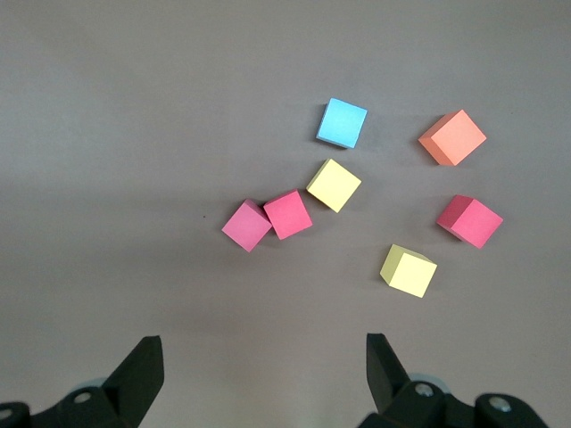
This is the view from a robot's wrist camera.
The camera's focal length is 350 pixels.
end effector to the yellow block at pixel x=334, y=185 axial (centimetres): 39.0
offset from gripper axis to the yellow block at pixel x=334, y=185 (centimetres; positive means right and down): +8.8, -6.3
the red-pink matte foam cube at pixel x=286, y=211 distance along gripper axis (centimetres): 39.3
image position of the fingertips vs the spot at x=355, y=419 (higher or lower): higher
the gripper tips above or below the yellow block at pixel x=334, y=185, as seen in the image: below
